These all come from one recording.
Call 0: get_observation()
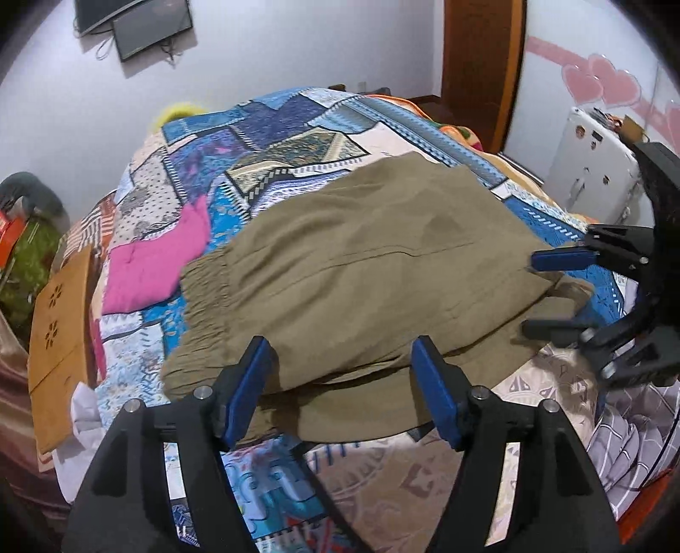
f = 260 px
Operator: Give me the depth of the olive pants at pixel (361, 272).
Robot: I'd say 16.1 cm.
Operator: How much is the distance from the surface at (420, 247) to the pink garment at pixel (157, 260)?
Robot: My estimate is 40.2 cm.
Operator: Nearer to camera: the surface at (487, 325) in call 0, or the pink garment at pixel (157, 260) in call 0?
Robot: The surface at (487, 325) in call 0 is closer to the camera.
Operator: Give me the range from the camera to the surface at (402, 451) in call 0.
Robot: Approximately 11.5 cm.
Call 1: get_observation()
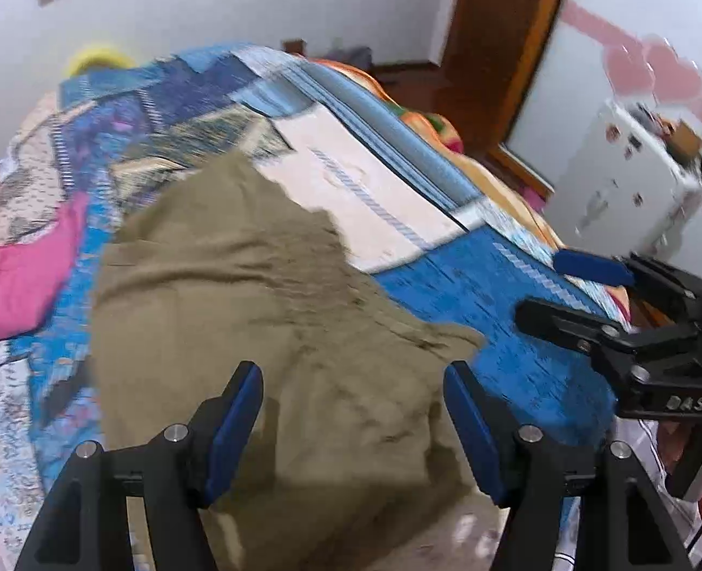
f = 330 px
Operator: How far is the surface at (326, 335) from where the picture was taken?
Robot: Close to 17.8 cm.
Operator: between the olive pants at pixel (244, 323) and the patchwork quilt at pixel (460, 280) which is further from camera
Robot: The farther one is the patchwork quilt.
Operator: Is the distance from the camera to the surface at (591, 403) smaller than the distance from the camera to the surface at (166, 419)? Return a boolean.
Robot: false
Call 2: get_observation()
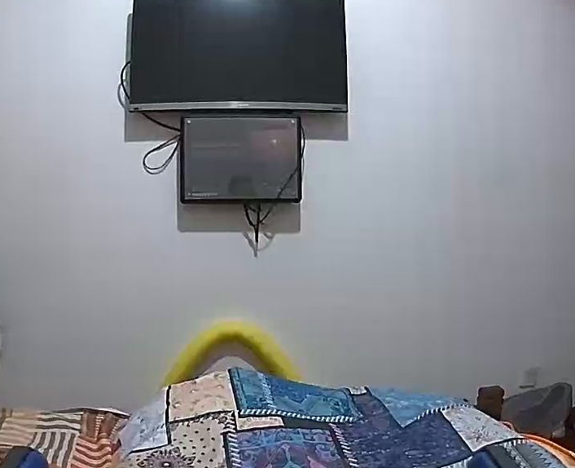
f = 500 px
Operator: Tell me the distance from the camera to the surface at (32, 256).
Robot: That's 153.6 cm.
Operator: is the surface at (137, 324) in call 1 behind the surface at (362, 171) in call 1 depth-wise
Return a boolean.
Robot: false
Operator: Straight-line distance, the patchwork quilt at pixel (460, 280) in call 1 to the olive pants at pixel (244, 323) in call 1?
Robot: Roughly 20.4 cm in a straight line.
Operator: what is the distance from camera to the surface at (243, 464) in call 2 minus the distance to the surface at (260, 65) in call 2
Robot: Just about -80.5 cm.
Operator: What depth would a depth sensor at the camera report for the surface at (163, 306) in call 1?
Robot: 16.9 cm, roughly.
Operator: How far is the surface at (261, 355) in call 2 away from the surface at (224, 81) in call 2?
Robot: Somewhere around 91.2 cm.
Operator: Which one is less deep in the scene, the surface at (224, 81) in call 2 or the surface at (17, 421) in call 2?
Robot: The surface at (17, 421) in call 2 is the nearer one.
